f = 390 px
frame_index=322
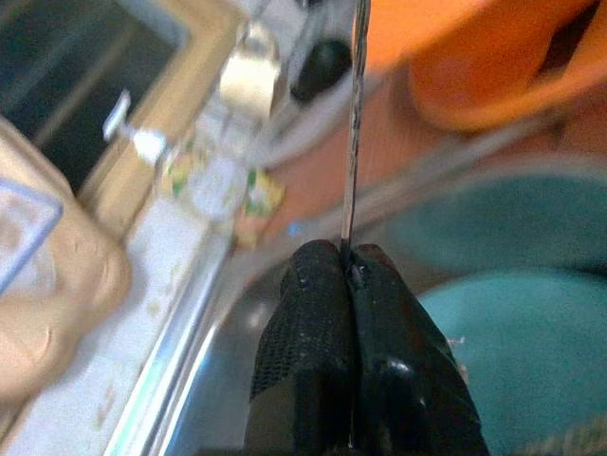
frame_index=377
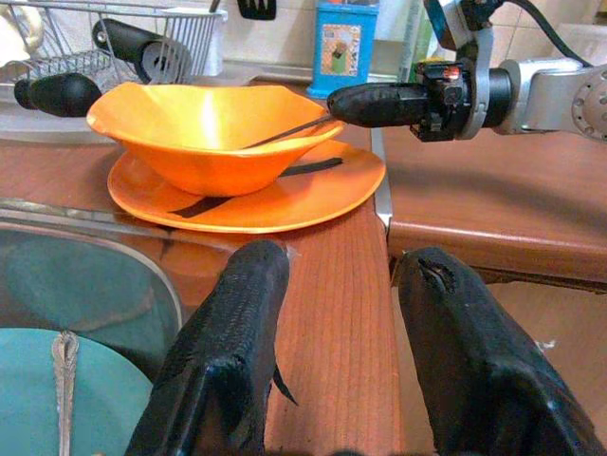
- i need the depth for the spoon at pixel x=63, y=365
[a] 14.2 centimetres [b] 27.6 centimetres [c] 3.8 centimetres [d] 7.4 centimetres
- b
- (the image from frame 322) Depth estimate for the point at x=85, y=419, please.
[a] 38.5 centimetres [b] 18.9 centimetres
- a
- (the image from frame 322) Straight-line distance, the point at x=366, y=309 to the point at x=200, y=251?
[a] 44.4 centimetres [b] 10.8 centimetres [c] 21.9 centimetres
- a
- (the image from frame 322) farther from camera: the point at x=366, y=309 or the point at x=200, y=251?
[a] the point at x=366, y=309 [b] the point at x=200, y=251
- b
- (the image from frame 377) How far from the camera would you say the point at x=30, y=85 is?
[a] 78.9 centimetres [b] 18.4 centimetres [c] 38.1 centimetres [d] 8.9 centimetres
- c
